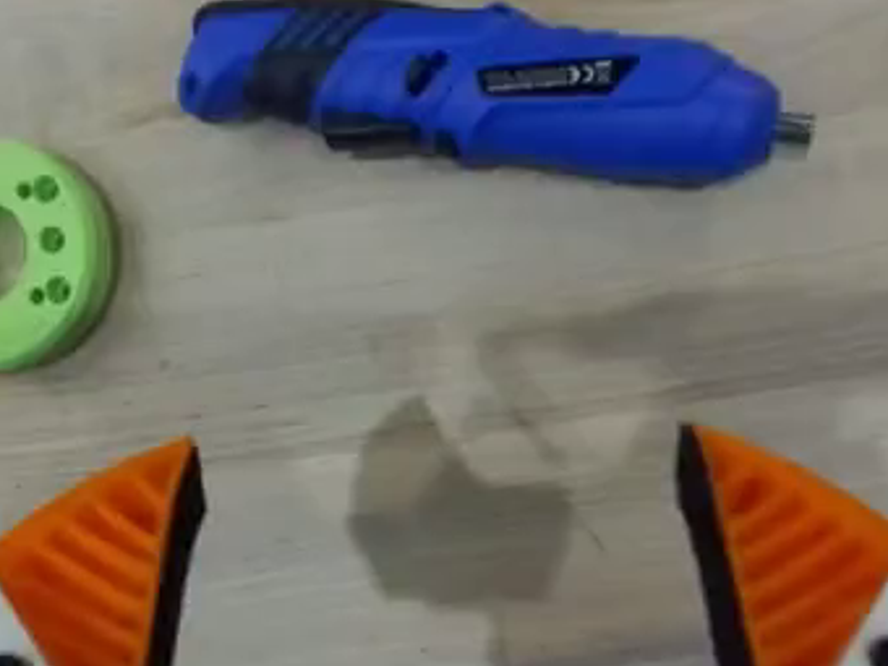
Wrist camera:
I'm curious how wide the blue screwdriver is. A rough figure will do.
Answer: 5 centimeters.
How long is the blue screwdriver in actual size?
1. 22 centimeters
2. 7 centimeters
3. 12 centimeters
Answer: 1
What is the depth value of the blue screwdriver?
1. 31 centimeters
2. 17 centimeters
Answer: 1
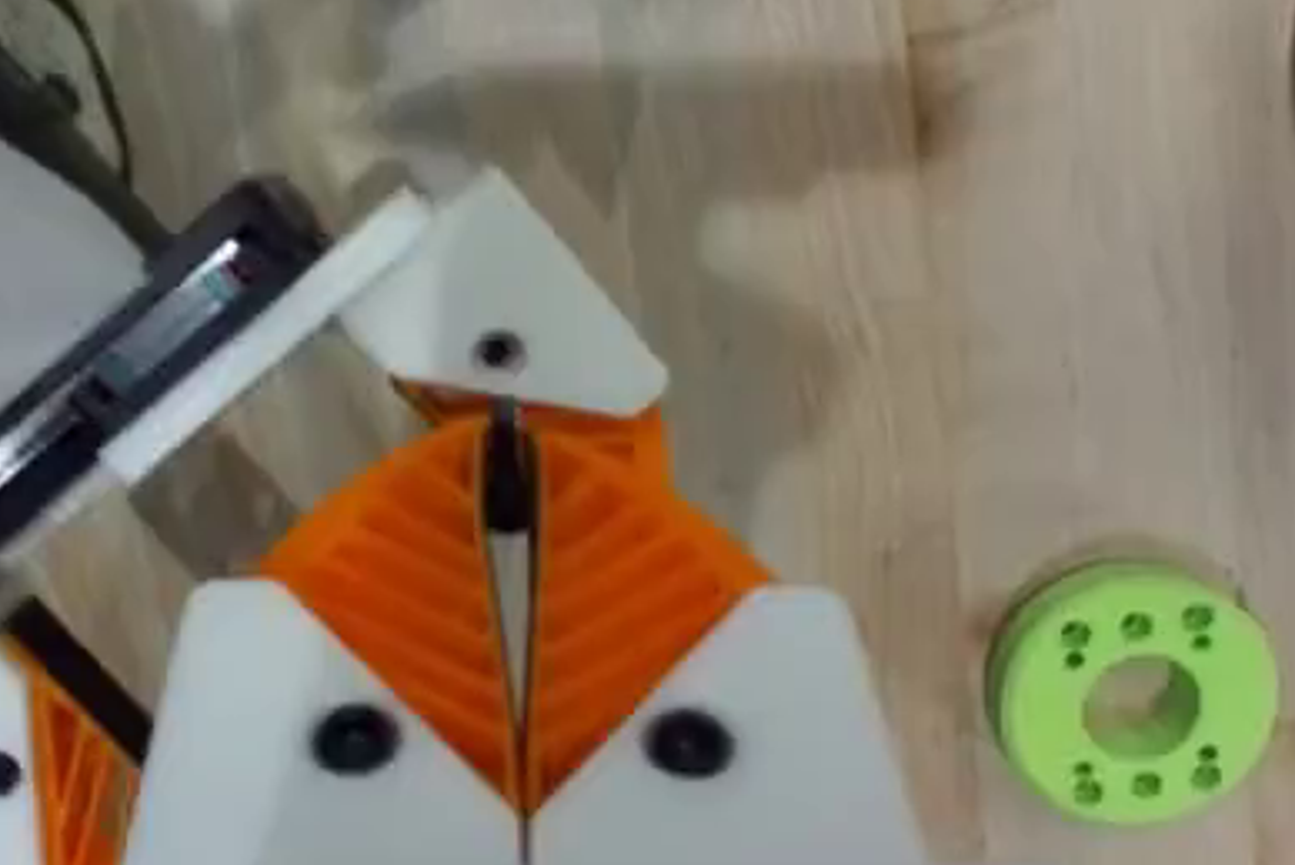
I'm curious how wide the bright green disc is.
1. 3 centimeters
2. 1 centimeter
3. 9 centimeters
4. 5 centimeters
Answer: 3
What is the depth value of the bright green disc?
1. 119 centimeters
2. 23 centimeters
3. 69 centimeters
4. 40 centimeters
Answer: 4
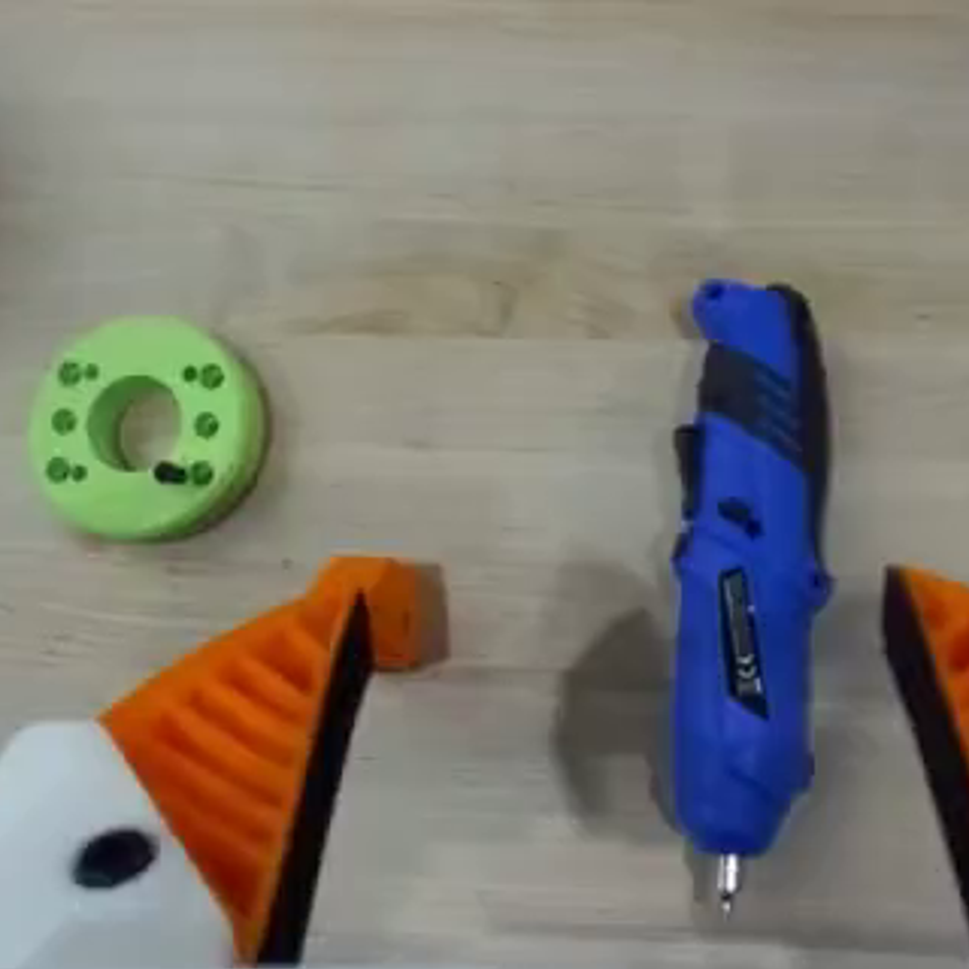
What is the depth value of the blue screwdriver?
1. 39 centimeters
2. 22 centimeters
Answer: 1
